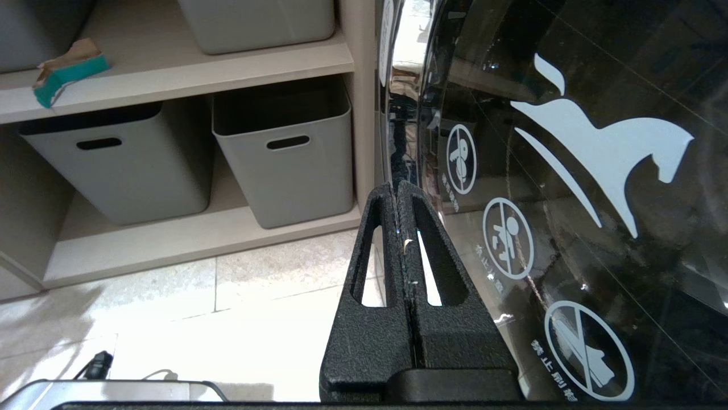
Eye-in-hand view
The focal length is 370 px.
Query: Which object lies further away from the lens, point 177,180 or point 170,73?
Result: point 177,180
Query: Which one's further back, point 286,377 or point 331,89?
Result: point 331,89
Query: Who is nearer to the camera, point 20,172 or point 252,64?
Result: point 252,64
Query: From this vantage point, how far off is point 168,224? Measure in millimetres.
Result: 897
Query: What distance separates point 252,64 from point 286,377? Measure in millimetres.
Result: 569
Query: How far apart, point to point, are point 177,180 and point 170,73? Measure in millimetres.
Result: 290
